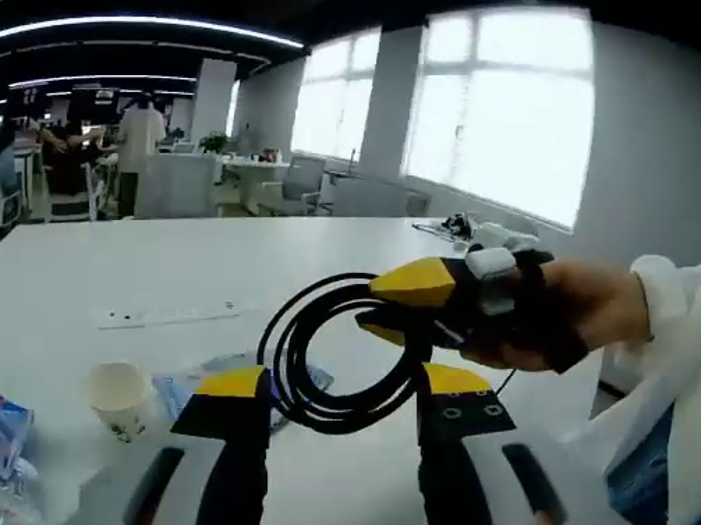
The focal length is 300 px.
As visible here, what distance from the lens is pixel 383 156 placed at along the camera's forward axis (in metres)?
2.94

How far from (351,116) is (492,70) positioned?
1857mm

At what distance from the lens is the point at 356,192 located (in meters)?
1.68

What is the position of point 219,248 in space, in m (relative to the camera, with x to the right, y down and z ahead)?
(-0.354, -0.033, 0.741)

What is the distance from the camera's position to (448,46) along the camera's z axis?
215.7cm

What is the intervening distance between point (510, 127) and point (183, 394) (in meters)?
2.52

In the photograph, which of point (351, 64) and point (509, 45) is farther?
point (351, 64)

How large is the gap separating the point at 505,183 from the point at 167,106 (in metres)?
6.01

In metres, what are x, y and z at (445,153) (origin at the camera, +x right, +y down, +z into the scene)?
(0.864, -0.968, 2.430)

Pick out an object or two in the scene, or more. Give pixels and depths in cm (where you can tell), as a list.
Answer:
- paper cup [119, 398]: 18.4 cm
- white table [98, 270]: 46.9 cm
- flat blue packet [202, 375]
- white power strip [174, 314]: 44.0 cm
- coiled black cable [335, 354]

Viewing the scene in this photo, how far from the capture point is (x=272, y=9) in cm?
278.2

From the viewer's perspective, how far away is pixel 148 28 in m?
2.61

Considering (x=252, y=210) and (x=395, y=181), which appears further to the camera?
(x=252, y=210)

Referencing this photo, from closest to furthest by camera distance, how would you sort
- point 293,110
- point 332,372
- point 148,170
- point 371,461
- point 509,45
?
point 371,461
point 332,372
point 148,170
point 509,45
point 293,110

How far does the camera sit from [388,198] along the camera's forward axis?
173.5cm

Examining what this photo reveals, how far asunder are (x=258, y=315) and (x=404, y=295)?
1.338 ft

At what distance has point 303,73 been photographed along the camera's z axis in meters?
3.98

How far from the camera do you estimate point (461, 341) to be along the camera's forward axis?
0.19m
